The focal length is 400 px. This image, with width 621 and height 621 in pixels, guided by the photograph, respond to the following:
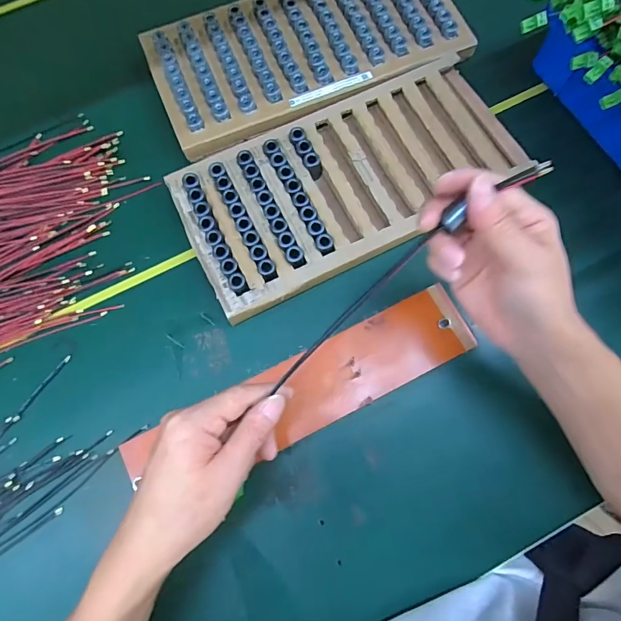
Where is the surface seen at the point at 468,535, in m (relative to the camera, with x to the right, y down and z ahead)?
(0.140, 0.200, 0.358)

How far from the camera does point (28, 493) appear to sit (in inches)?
14.74

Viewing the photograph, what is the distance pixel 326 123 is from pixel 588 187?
29.2 cm

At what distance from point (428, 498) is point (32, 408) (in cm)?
38.7

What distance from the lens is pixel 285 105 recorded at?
45.4cm

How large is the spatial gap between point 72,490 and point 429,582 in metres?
0.332

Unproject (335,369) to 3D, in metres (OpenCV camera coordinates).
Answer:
(0.024, 0.057, 0.390)

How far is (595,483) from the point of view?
1.117 ft

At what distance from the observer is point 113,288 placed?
424 mm

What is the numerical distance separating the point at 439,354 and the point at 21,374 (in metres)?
0.413

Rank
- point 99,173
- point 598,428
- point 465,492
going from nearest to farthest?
point 598,428 < point 465,492 < point 99,173

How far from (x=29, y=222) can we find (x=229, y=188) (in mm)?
228

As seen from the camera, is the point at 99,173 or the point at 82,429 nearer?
the point at 82,429

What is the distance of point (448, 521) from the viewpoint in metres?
0.362

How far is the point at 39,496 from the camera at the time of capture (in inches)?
14.78

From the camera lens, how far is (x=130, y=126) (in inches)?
18.84

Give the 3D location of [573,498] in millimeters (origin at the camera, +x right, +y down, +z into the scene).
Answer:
(229, 163, 350)

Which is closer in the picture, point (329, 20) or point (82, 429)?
point (82, 429)

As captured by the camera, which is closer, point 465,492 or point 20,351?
point 465,492

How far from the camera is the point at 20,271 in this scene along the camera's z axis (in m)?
0.425

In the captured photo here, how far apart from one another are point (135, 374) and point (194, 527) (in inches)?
7.60

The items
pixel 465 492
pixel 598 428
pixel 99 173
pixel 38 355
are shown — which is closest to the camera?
pixel 598 428

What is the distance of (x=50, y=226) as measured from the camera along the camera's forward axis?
44.2cm
